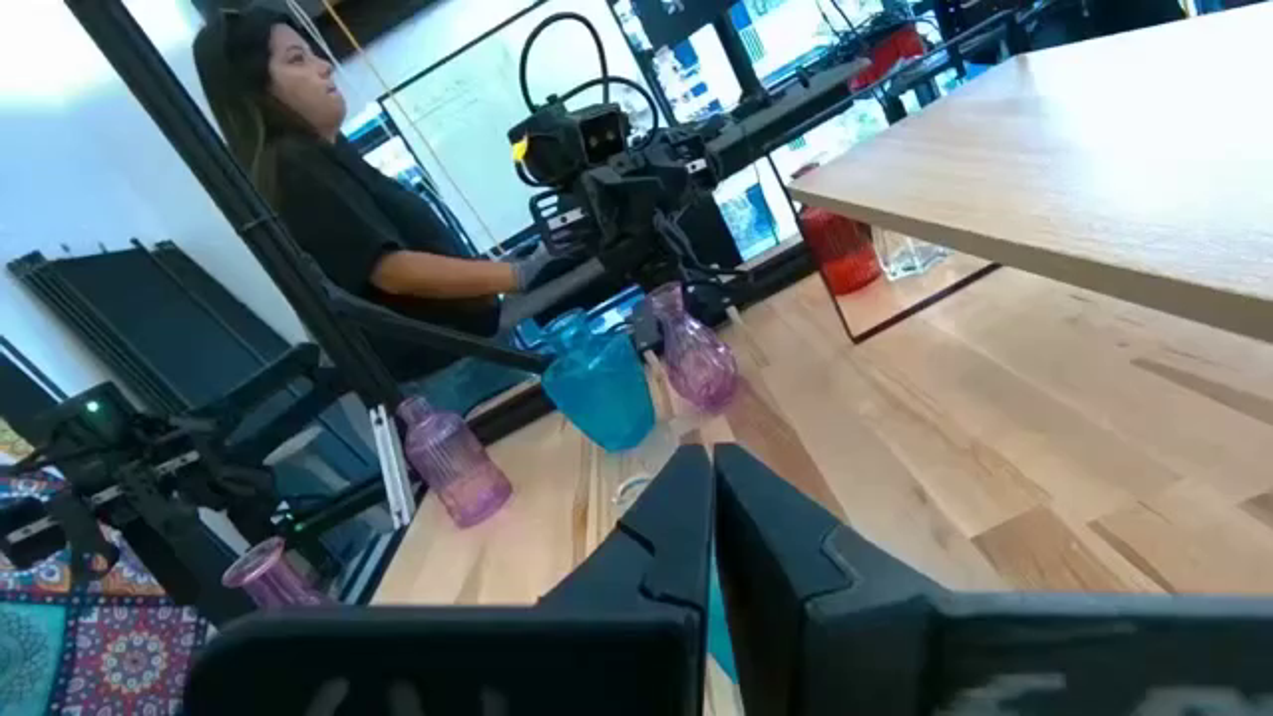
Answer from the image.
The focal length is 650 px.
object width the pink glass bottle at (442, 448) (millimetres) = 58
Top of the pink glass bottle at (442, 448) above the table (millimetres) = 106
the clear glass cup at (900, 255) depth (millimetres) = 653
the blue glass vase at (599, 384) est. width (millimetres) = 85
